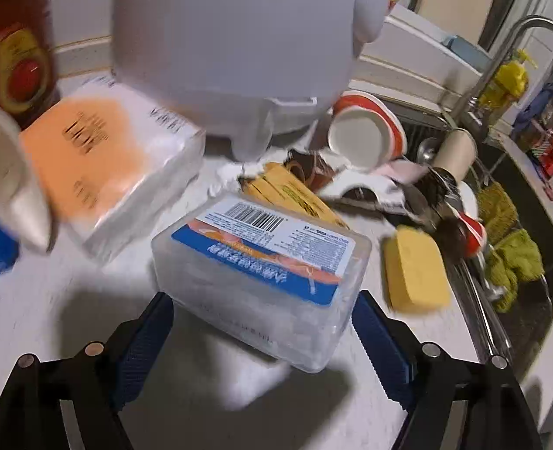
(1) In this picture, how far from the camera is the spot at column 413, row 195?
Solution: Around 20.3 cm
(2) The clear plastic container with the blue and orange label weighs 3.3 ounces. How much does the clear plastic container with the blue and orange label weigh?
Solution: 3.3 ounces
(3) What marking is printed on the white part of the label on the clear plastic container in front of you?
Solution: It has a black barcode printed on it.
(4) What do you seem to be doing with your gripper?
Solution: You seem to be picking up or placing a clear plastic container on a cluttered counter.
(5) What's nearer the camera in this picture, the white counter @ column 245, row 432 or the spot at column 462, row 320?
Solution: The white counter @ column 245, row 432
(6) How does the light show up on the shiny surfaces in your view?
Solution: It shows up as rows of small bright spots and glare.
